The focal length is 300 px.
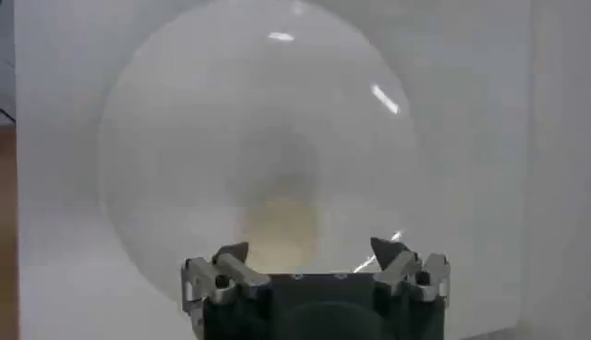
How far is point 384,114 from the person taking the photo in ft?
1.107

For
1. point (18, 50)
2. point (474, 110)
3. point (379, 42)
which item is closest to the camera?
point (18, 50)

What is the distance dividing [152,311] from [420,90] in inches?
14.97

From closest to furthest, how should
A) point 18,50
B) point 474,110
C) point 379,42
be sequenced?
point 18,50
point 379,42
point 474,110

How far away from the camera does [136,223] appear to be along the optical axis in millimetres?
265

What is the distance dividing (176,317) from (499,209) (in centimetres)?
42.5

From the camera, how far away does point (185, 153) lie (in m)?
0.282

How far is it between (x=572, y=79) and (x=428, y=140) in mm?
199

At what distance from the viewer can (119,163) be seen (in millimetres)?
256

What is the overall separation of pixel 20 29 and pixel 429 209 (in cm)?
44.6

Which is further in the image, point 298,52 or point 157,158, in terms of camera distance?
point 298,52

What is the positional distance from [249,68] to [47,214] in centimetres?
22.1

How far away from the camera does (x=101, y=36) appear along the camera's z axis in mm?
264

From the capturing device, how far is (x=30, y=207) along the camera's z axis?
0.252 m

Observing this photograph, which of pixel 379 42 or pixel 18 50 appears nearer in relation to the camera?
pixel 18 50

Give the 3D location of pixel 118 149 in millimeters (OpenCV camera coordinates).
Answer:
(-152, -21, 254)

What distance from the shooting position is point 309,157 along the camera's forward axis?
323 millimetres

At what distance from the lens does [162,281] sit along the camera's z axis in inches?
11.00

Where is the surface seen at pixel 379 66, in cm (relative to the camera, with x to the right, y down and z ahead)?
(9.3, -12.3, 34.2)

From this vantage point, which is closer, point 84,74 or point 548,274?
point 84,74

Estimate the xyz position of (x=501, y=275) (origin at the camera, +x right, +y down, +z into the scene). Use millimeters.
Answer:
(288, 143, 420)

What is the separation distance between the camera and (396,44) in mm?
357

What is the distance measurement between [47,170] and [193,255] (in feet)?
0.472
